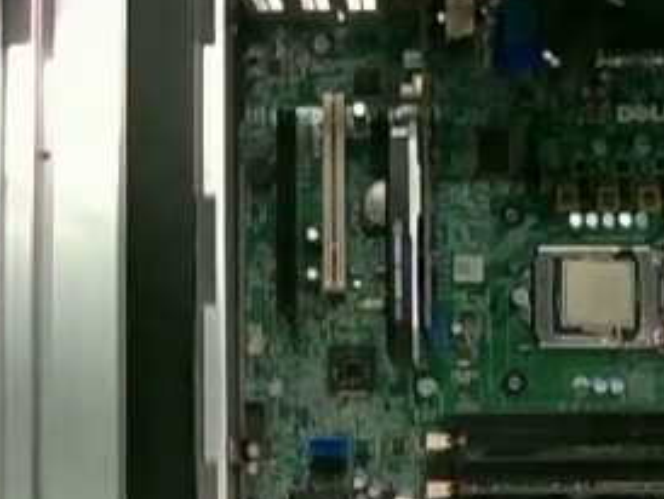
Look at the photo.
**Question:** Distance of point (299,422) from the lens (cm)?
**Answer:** 42 centimetres

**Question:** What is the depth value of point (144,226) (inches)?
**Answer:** 11 inches

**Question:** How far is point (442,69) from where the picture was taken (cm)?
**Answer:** 44 centimetres

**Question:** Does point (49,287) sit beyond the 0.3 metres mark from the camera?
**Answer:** yep

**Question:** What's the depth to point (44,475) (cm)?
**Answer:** 44 centimetres

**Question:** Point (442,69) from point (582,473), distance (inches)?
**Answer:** 8 inches

